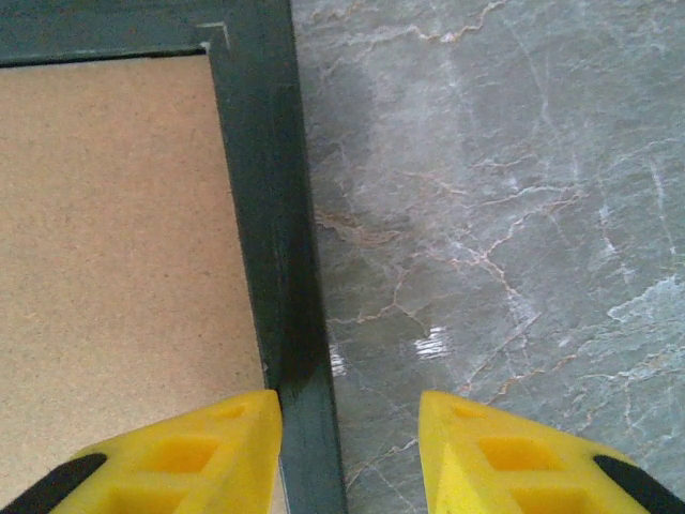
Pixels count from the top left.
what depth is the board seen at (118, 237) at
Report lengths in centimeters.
About 9.2 centimeters.
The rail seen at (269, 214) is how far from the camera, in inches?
I'd say 3.5 inches.
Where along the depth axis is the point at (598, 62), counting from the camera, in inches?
Roughly 3.7 inches.
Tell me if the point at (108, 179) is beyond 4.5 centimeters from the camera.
yes
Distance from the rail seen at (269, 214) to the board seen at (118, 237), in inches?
Roughly 1.3 inches.
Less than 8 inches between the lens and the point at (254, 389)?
yes
